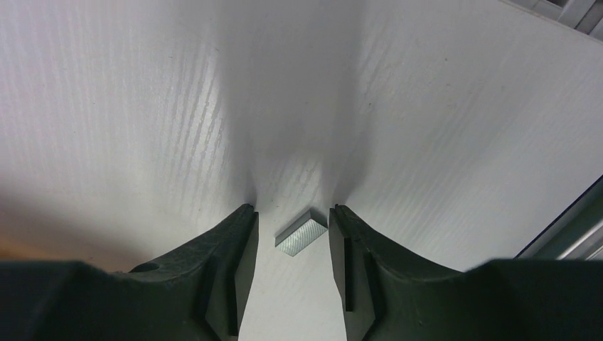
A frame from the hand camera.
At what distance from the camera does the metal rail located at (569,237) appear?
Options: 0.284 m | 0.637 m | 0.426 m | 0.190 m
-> 0.190 m
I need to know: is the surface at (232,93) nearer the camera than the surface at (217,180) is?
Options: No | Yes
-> Yes
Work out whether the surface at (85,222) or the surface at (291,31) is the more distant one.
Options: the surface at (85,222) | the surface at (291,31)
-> the surface at (85,222)
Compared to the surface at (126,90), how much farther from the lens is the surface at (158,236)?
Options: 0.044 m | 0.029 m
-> 0.044 m
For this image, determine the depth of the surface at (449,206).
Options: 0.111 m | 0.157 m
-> 0.157 m
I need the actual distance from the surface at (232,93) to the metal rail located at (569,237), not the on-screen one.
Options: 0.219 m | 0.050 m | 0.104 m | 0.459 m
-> 0.219 m
